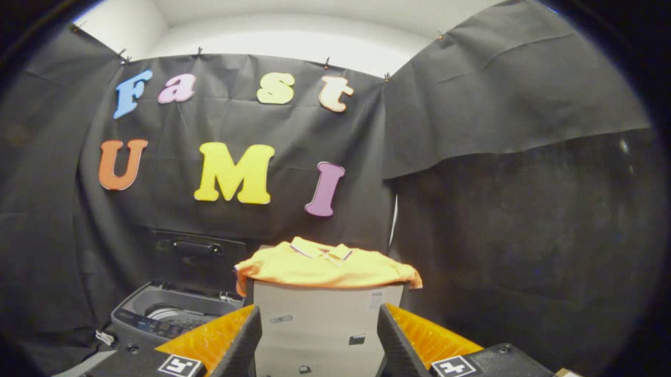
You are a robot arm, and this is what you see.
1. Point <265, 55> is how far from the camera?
I'd say 1.137 metres.
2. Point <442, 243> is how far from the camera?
I'd say 0.792 metres.
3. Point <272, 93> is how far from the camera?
I'd say 1.133 metres.
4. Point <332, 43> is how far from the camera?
I'd say 1.288 metres.
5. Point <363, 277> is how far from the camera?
I'd say 0.477 metres.
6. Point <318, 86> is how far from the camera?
I'd say 1.232 metres.
